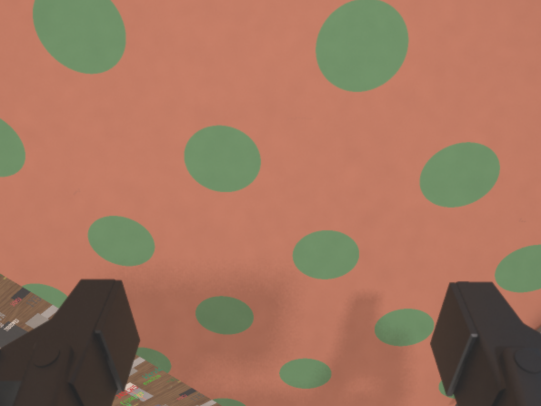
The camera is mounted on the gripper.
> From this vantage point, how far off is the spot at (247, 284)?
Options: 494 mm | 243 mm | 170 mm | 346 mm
170 mm
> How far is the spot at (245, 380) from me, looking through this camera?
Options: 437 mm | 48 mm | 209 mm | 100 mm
209 mm
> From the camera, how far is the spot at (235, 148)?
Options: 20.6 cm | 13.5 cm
13.5 cm
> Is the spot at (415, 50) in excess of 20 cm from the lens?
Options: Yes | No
No
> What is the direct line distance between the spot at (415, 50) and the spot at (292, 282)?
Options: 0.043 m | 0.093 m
0.093 m
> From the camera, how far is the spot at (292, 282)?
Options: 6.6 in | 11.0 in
6.6 in
